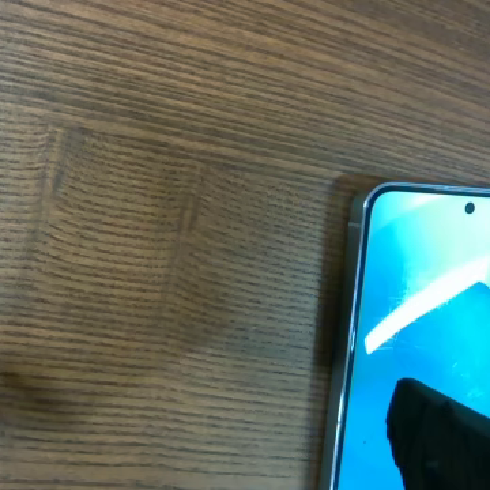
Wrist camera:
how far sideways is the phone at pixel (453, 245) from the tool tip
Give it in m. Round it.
From here, 0.08 m right.

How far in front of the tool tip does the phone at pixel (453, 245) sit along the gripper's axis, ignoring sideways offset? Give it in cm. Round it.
It's 5 cm.

